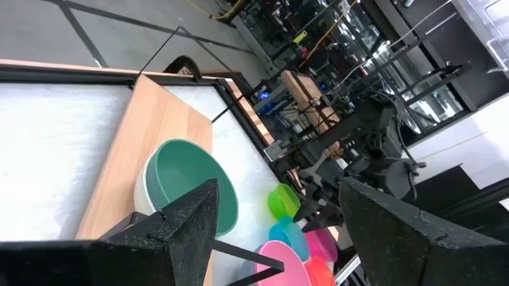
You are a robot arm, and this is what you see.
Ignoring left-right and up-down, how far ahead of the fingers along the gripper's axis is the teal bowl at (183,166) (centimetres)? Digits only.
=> 25.2
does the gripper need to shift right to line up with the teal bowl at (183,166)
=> no
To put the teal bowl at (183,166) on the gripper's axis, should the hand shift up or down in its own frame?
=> down
